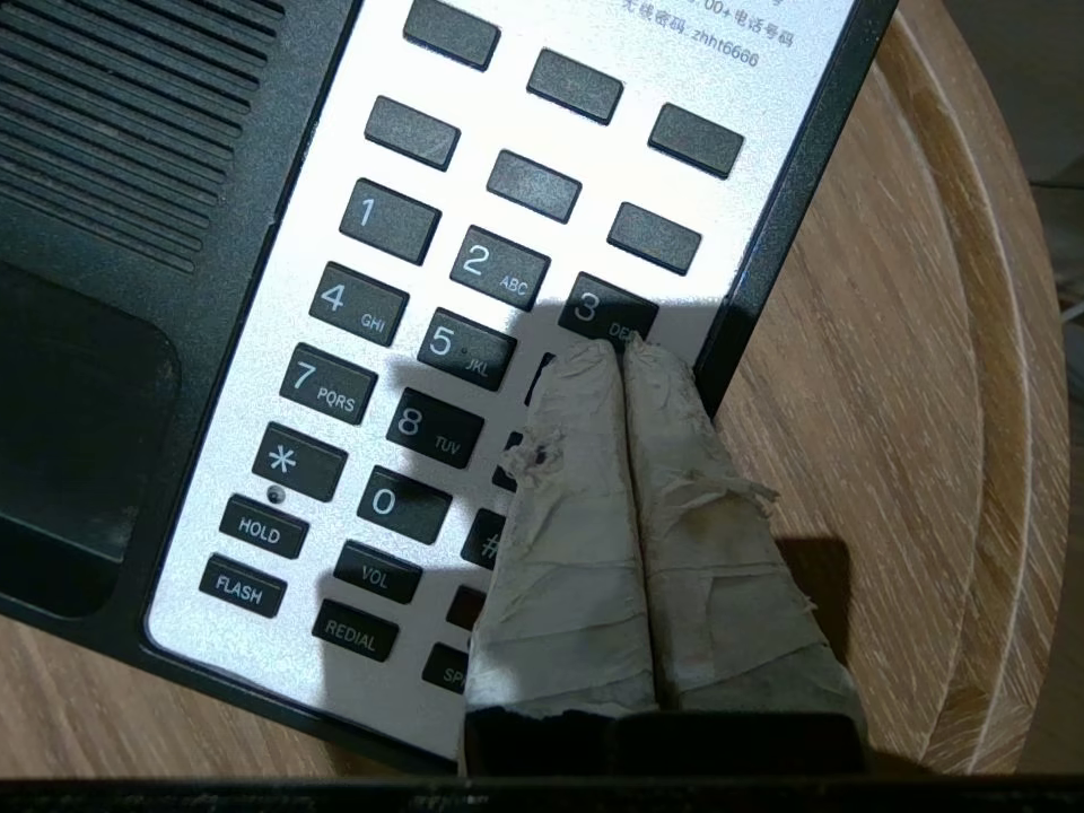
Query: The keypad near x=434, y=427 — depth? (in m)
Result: Maybe 0.129 m.
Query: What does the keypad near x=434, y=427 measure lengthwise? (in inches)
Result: I'd say 0.6 in.
